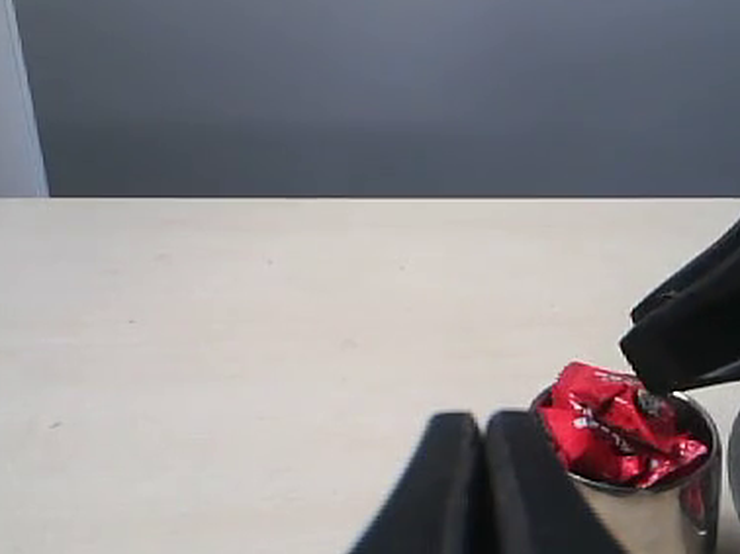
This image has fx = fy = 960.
Q: Move the end effector until it points at the cup located at (656,511) — how far in each direction, sideways and vertical? I need it in m.
A: right: 0.063 metres, down: 0.139 metres
